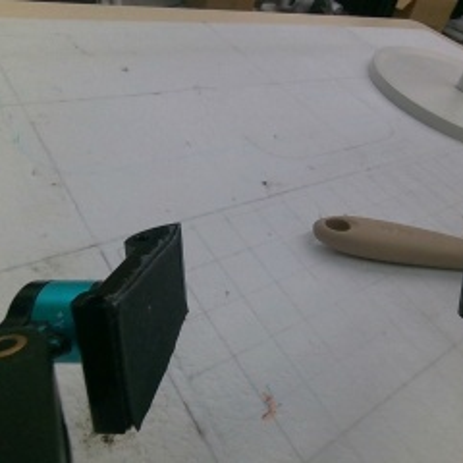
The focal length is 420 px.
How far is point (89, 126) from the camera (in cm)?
25.7
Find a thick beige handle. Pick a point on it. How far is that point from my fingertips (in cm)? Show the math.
Where the fingertips would meet: at (319, 259), depth ≈ 11.4 cm
Thick beige handle: at (379, 240), depth ≈ 22.4 cm
Forward = object depth − fingertip depth = 22.4 − 11.4 = 11.0 cm
Right of the fingertips ≈ 4.1 cm
Down from the fingertips ≈ -0.3 cm
Total distance = √(forward² + right² + down²) = √(11.0² + 4.1² + (-0.3)²) = 11.7 cm
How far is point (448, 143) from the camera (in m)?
0.370
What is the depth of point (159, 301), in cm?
8.5
